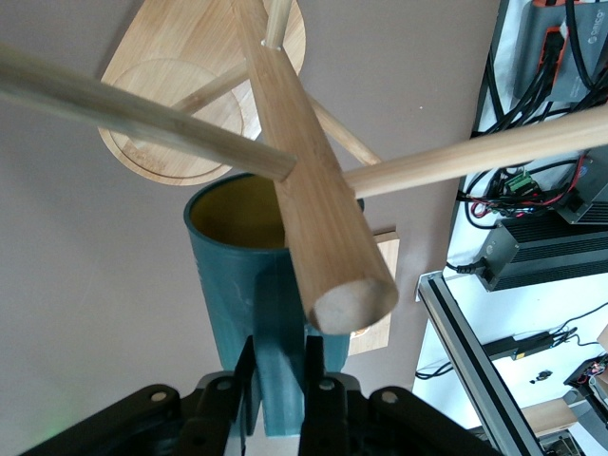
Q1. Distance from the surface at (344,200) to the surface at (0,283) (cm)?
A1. The distance is about 51.0cm.

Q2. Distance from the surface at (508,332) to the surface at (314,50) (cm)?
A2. The distance is about 84.6cm.

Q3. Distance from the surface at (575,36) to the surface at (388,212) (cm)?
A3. The distance is about 26.0cm.

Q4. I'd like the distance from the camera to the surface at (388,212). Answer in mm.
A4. The depth is 496mm.

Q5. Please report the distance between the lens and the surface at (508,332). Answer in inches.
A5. About 35.1in.

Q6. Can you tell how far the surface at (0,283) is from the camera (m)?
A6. Around 0.440m.

